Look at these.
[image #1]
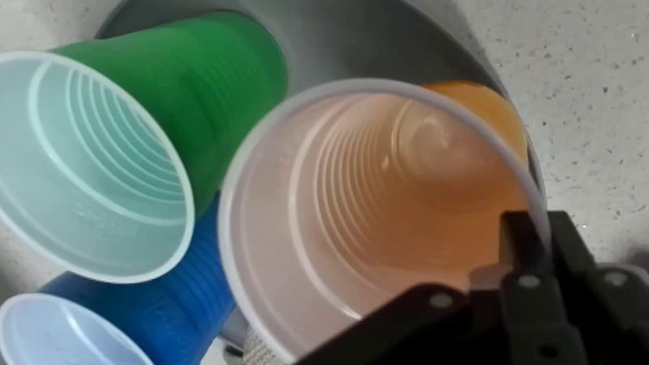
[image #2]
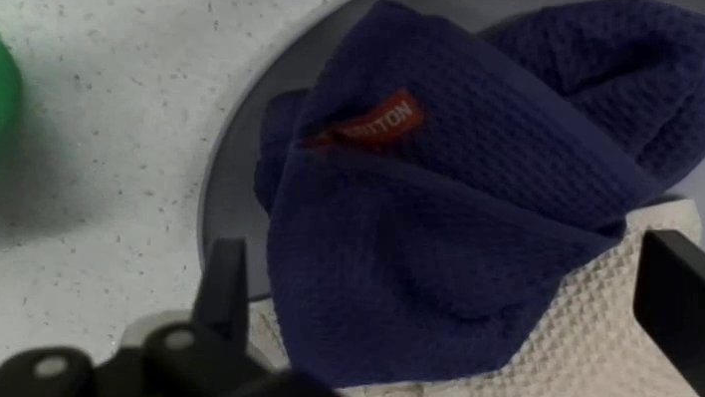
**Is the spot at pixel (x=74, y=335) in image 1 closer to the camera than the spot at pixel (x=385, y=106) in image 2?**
no

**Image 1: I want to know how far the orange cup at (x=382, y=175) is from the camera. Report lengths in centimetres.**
23.5 cm

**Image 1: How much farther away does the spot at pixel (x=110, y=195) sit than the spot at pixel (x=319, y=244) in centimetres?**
7.8 cm

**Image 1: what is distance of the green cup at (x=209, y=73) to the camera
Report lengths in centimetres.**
26.1 cm

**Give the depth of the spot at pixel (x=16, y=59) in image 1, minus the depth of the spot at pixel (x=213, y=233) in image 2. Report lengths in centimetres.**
-9.0 cm

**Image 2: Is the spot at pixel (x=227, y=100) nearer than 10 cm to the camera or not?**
no

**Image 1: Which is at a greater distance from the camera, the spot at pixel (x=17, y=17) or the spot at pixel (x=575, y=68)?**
the spot at pixel (x=17, y=17)

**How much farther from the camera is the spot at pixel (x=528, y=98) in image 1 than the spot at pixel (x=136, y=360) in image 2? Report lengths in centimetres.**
17.2 cm

